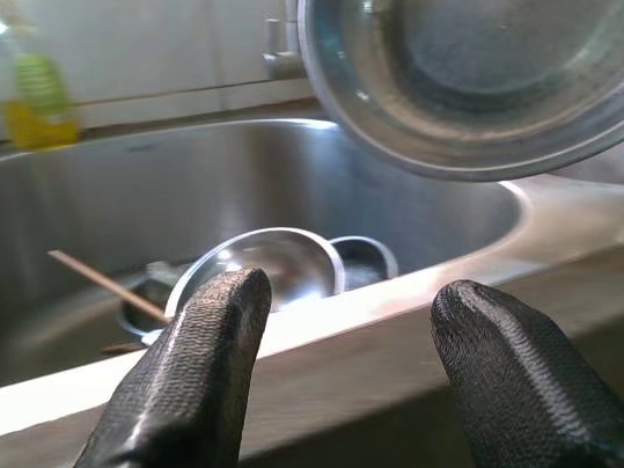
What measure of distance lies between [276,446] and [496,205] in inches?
9.10

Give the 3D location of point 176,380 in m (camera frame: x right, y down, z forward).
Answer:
(-0.018, 0.019, 0.062)

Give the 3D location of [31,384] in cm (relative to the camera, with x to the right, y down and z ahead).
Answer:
(-9.9, 5.3, 16.7)

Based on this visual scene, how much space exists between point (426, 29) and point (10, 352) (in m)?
0.493

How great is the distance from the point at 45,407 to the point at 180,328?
0.117 metres

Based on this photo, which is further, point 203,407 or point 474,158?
point 474,158

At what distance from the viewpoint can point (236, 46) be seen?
0.632m

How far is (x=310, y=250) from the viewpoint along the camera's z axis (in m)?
0.427

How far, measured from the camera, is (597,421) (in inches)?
2.23

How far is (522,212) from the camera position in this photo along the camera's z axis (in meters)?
0.261

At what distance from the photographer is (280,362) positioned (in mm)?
166

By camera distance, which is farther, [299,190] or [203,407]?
[299,190]

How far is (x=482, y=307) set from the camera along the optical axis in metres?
0.084

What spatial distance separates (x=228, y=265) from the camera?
440 mm

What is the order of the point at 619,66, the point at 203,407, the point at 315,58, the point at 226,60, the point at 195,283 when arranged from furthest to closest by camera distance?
the point at 226,60, the point at 195,283, the point at 315,58, the point at 619,66, the point at 203,407

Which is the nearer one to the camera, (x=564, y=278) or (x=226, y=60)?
(x=564, y=278)

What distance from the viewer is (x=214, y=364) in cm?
6.5

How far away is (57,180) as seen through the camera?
1.792 ft

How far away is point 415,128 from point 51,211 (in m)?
0.470

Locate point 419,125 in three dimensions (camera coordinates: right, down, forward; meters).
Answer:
(0.053, -0.053, 0.231)

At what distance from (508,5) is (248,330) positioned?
209mm

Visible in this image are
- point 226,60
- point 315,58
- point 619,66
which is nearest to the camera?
point 619,66

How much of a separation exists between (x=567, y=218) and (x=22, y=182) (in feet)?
1.750
